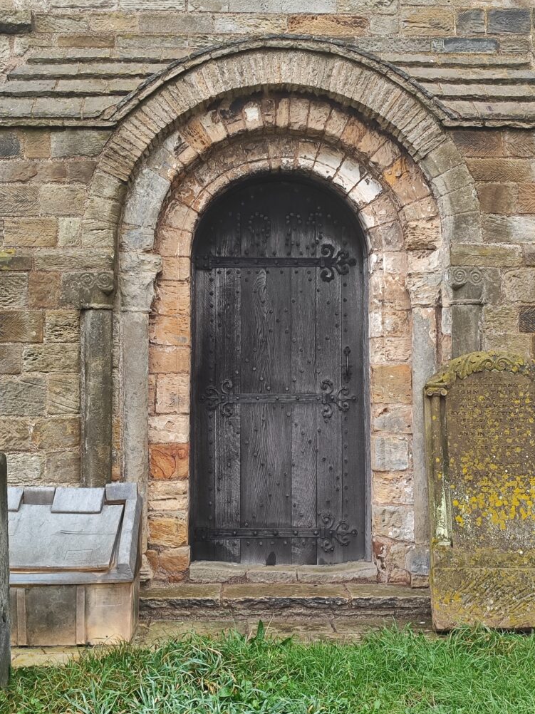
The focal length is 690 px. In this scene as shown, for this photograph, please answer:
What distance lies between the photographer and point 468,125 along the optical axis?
186 inches

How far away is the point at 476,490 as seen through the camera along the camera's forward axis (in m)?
3.95

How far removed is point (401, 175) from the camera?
16.1 feet

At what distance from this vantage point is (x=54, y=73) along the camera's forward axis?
4.82 metres

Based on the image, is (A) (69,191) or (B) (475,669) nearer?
(B) (475,669)

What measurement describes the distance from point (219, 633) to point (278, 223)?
2.91 metres

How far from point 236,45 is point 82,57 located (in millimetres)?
1095

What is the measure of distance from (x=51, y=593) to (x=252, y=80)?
350 cm

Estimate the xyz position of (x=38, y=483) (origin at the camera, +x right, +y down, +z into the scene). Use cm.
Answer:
(-151, 83, 456)

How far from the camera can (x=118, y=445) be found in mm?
4678

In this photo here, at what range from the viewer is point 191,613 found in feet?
14.7

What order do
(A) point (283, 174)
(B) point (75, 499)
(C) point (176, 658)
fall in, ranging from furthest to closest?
1. (A) point (283, 174)
2. (B) point (75, 499)
3. (C) point (176, 658)

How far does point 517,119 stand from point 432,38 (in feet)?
2.91

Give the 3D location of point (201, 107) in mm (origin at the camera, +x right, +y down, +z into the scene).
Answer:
(-457, -1718, 4777)

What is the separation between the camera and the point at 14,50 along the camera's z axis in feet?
16.1

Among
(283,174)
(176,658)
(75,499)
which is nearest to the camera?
(176,658)

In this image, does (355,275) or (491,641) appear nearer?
(491,641)

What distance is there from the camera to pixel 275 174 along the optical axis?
5103 mm

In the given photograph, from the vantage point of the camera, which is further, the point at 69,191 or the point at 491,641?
the point at 69,191

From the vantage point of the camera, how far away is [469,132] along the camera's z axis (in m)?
4.75

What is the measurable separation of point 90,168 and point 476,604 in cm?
365

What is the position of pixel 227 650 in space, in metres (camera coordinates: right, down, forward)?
(-0.19, 1.42, 3.34)

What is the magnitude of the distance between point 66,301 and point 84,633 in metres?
2.08
